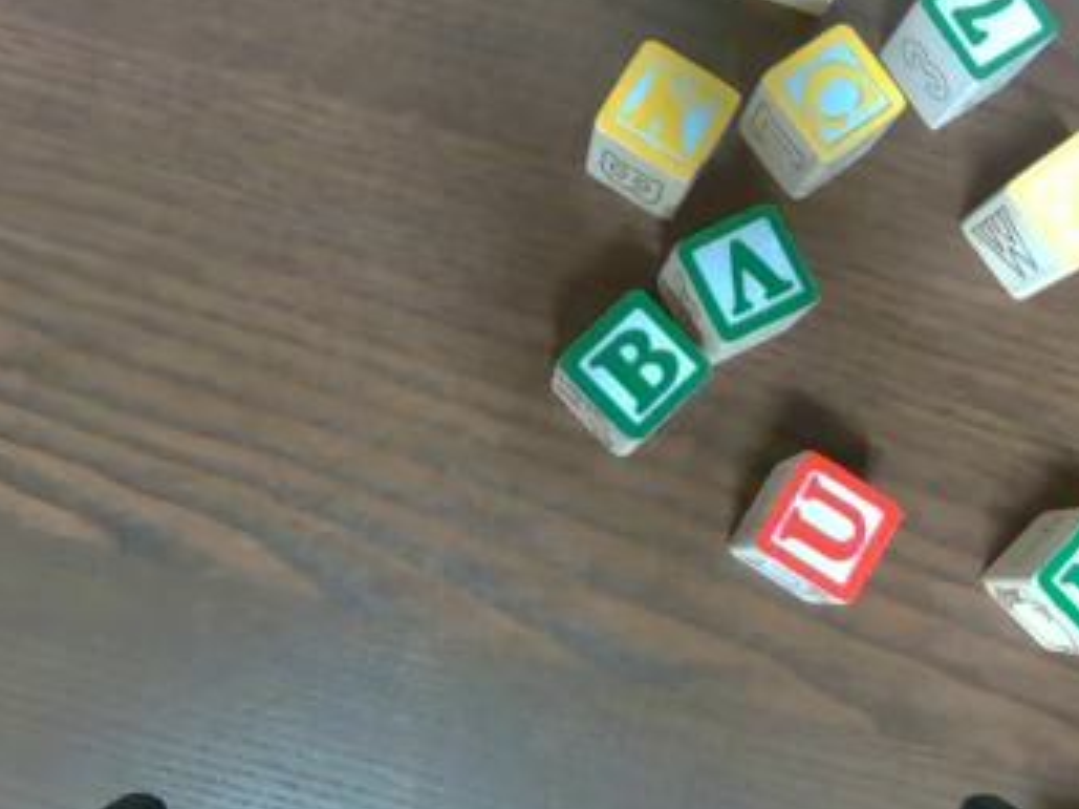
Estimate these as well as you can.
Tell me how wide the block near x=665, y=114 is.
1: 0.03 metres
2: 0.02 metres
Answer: 1: 0.03 metres
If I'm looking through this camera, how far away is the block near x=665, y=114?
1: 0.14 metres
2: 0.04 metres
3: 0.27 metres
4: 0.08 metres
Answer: 3: 0.27 metres
